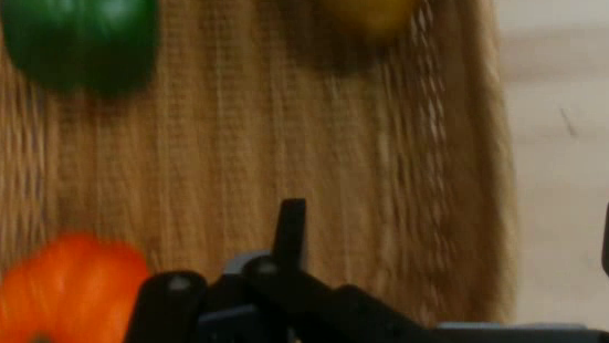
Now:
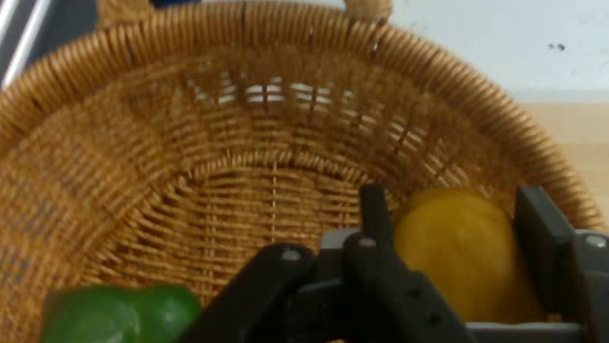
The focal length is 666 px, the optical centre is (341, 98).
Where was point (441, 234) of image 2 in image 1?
out of view
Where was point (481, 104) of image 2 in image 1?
out of view
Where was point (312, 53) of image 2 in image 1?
out of view
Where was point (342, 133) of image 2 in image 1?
out of view
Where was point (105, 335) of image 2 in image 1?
out of view
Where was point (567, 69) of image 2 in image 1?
out of view
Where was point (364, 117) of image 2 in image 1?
out of view
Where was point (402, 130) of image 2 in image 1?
out of view
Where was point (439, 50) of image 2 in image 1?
out of view
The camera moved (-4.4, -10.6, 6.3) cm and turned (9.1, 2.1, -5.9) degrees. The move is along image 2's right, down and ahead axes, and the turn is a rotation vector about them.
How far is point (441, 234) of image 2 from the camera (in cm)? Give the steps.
In image 1: out of view, so can't triangulate
Depth by eye: about 16.4 cm
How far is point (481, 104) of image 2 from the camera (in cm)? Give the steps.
In image 1: out of view, so can't triangulate
Depth by eye: about 23.9 cm
